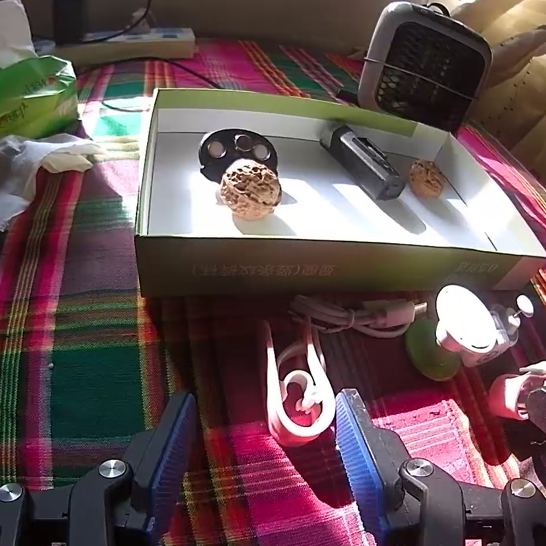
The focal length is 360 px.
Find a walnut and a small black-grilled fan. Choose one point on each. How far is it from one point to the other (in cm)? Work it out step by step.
Walnut: pixel (249, 189), depth ~ 16.7 cm
Small black-grilled fan: pixel (425, 70), depth ~ 25.4 cm
Gap across the image ~ 22.3 cm
Depth gap = 25.4 - 16.7 = 8.7 cm
Distance = sqrt(gap across the image**2 + depth gap**2) = sqrt(22.3**2 + 8.7**2) = 23.9 cm
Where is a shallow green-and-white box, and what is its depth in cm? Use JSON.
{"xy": [418, 255], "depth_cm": 15.2}
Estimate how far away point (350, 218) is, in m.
0.204
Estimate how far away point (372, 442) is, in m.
0.087
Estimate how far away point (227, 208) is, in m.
0.186
